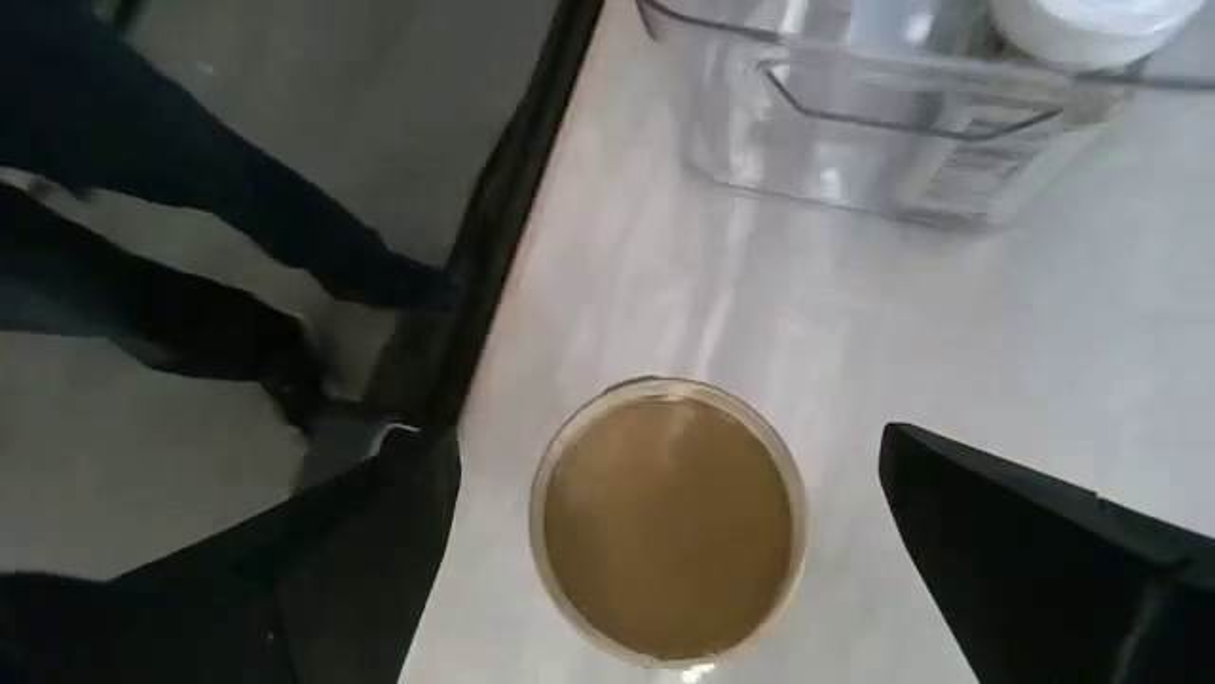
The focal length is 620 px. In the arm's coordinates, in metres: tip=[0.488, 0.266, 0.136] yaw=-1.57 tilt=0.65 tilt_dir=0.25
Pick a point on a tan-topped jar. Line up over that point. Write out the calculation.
Tan-topped jar: pixel (663, 517)
Where the gripper would land: (681, 458)
Error right in the picture ≈ -0.004 m
Error up in the picture ≈ -0.012 m
Picture right, in the arm's axes = (cos(yaw), sin(yaw)) = (cos(-1.57), sin(-1.57)) = (0.001, -1.000)
Picture up, in the arm's axes = (-sin(yaw), cos(yaw)) = (1.000, 0.001)
Move = error right * picture right + error up * picture up = -0.004 * (0.001, -1.000) + (-0.012) * (1.000, 0.001) = (-0.012, 0.004) m
Goal = tip + move = (0.488, 0.266) + (-0.012, 0.004) = (0.476, 0.270) m
Length of the move = sqrt((-0.012)^2 + 0.004^2) = 0.013 m
Lined up before moving (within 0.02 m)? 0.013 < 0.02, so yes
